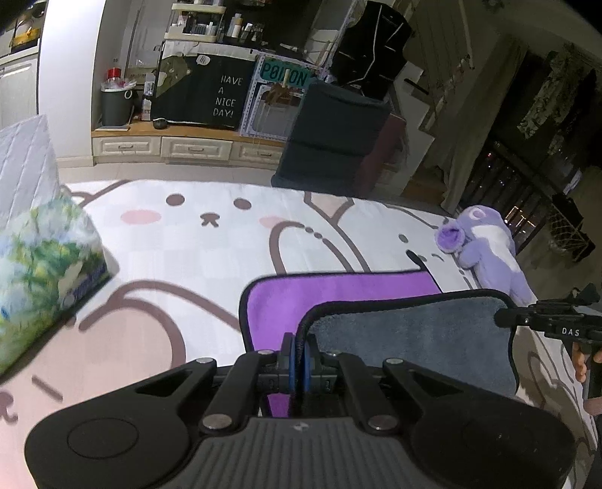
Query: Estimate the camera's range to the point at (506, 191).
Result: 2.18 m.
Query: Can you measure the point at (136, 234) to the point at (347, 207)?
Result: 0.31 m.
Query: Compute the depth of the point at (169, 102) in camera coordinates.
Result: 1.40 m.
